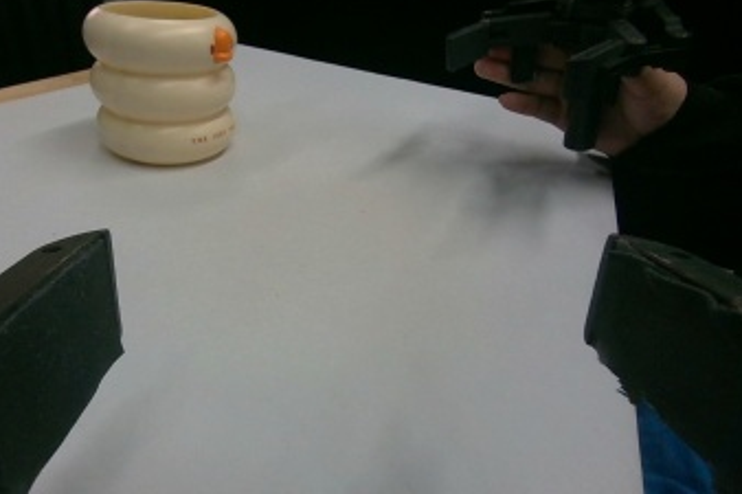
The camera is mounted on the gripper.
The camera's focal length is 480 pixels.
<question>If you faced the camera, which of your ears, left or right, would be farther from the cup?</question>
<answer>left</answer>
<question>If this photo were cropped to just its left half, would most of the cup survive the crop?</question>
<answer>yes</answer>
